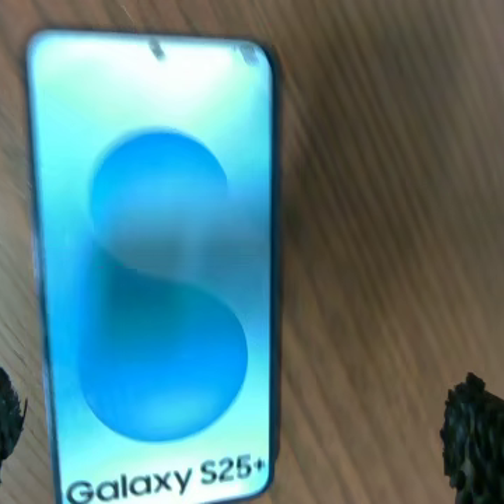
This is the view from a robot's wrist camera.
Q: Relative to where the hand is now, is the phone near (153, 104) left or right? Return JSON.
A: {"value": "left"}
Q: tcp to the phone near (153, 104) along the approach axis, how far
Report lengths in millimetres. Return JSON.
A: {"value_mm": 74}
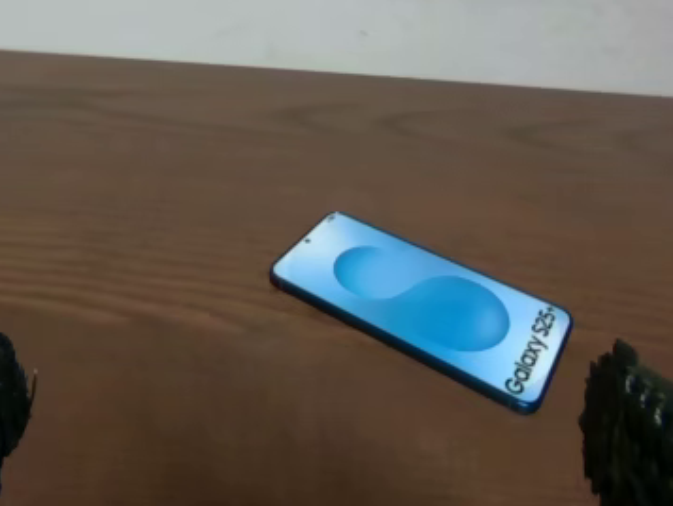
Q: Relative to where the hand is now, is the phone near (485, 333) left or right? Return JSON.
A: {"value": "right"}
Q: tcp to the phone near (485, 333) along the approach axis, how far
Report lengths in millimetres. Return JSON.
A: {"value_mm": 183}
